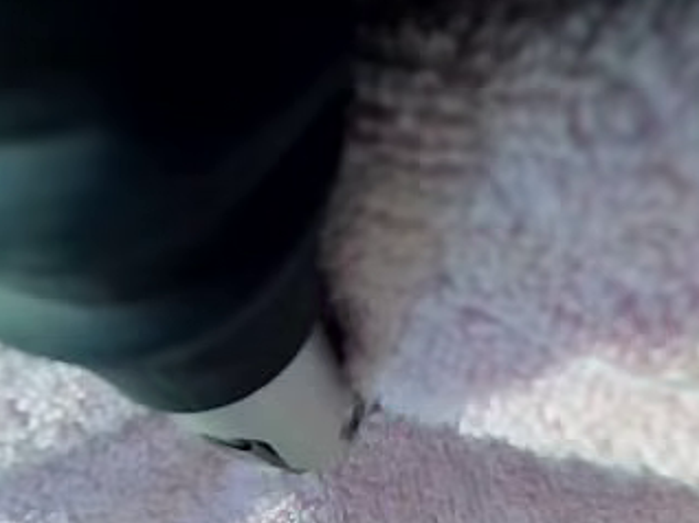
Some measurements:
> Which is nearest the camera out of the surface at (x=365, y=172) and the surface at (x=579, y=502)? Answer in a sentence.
It looks like the surface at (x=365, y=172) is nearer.
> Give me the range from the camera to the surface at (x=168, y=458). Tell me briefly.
11.3 centimeters or so.
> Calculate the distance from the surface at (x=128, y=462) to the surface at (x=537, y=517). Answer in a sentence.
It's about 7.2 centimeters.
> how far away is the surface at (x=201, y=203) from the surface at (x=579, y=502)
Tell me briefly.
About 8.7 centimeters.
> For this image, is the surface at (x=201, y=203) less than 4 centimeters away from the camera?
No
